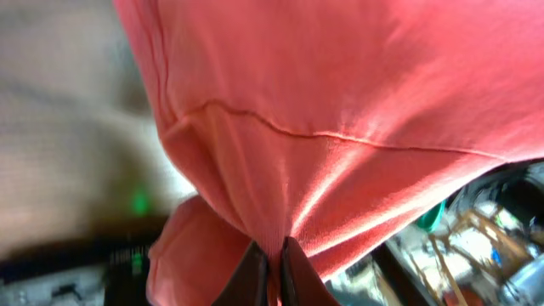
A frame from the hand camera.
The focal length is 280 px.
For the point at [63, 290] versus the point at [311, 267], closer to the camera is the point at [311, 267].
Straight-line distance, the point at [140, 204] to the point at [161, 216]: 1 in.
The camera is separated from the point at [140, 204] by 10 in.
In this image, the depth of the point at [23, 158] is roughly 7 in.
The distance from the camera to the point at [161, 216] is 10 in.
